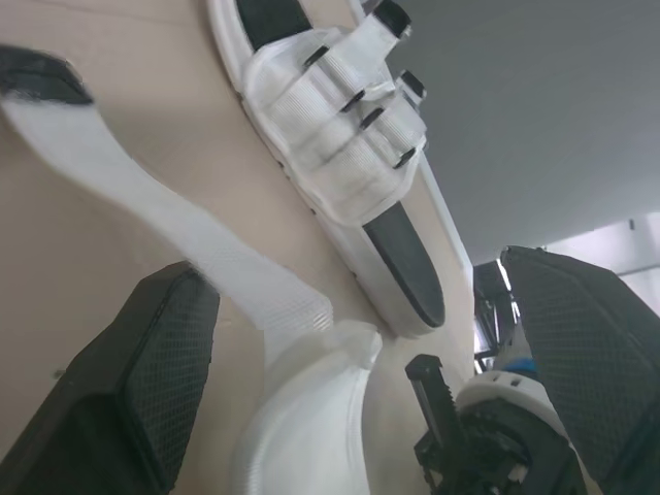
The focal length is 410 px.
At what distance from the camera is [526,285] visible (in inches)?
3.51

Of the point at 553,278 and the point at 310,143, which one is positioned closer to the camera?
the point at 553,278

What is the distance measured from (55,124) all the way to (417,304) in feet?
0.72

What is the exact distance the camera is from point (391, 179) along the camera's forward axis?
0.738 ft

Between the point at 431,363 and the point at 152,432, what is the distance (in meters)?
0.14

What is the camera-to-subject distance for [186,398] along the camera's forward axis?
0.242 feet

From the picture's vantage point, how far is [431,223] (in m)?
0.50

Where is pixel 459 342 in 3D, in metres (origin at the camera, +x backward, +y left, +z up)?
(-0.432, -0.134, -0.103)

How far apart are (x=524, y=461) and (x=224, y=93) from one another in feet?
0.70

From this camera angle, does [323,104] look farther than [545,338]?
Yes

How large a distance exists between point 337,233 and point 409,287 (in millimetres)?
61

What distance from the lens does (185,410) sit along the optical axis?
0.239ft

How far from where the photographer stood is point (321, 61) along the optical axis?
203mm

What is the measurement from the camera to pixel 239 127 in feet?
0.68

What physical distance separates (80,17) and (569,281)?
0.564ft

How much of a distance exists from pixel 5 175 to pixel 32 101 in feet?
0.07

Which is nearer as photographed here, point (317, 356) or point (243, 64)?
point (317, 356)

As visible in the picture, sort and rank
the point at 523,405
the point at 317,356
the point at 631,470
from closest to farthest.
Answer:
the point at 631,470 → the point at 317,356 → the point at 523,405

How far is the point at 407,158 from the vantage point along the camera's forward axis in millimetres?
224

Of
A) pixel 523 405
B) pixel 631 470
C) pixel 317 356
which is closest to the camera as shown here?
pixel 631 470

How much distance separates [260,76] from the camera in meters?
0.20

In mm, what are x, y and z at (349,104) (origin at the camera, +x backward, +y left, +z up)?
(-209, -8, 73)

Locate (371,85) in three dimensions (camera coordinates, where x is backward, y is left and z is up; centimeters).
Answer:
(-21.3, -2.0, 8.4)
